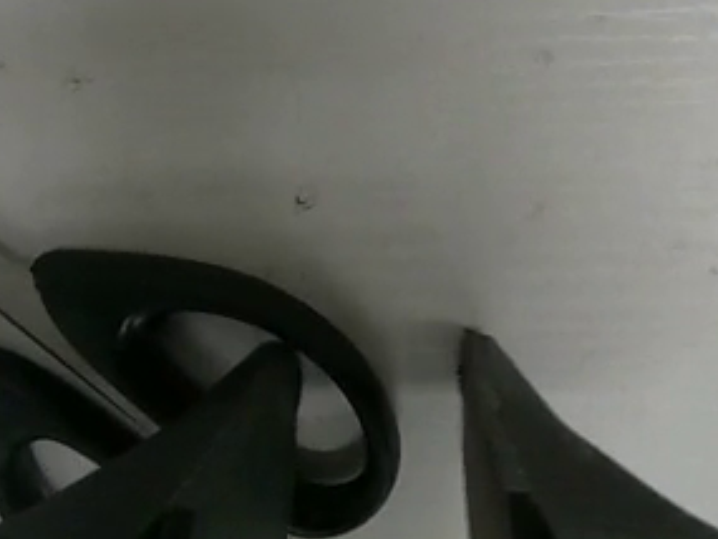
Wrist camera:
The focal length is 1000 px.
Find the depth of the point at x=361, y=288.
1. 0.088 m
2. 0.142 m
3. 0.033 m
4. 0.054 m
2.
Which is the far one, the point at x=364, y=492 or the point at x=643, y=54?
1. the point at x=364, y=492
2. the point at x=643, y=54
1.
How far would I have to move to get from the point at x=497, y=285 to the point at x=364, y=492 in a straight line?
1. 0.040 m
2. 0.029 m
1.
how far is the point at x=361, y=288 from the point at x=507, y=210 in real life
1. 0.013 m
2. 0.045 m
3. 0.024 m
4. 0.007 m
3.
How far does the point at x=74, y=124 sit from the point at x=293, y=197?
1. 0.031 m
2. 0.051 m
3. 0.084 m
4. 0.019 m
1.
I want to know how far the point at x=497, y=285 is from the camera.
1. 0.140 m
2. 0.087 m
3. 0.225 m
1.
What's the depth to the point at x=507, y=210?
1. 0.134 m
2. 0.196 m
1.
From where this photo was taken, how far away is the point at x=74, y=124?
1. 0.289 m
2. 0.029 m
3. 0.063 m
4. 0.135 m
4.
